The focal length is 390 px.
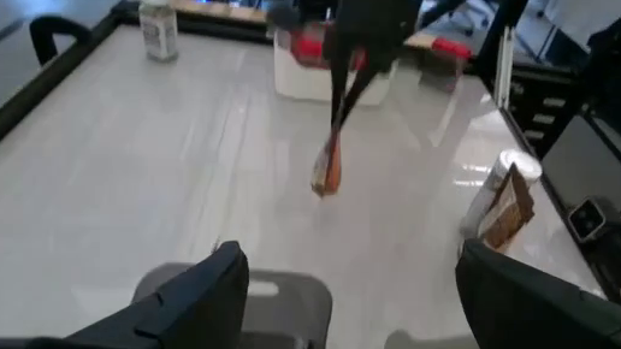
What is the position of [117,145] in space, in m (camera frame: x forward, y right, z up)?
(0.506, -0.249, 0.038)

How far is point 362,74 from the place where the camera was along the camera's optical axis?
0.37 meters

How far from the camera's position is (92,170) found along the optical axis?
1.533ft

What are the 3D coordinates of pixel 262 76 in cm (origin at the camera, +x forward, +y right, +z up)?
(68.6, -8.2, 16.9)

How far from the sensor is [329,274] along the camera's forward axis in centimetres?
40.1

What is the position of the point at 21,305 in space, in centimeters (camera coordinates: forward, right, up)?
(33.6, -25.4, -11.4)

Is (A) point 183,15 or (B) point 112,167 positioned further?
(A) point 183,15

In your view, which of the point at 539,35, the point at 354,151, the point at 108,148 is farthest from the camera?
the point at 539,35

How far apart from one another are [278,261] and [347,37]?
8.98 inches

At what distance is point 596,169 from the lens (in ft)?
6.98

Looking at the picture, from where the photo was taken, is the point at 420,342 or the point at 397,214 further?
the point at 397,214

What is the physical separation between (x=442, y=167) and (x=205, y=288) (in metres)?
0.53

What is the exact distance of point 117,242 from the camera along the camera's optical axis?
0.40m

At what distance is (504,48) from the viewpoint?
0.73 metres

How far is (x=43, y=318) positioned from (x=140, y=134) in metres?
0.27

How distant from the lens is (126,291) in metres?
0.36

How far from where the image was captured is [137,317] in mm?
64

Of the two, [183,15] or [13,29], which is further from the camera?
[13,29]

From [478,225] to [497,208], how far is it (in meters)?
0.05

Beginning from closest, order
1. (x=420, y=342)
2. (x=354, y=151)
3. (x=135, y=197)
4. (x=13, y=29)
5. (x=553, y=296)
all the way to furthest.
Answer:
(x=553, y=296)
(x=420, y=342)
(x=135, y=197)
(x=354, y=151)
(x=13, y=29)

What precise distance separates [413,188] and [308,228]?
16.4 centimetres

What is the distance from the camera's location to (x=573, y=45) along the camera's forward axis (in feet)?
8.72

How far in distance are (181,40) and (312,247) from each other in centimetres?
52.5
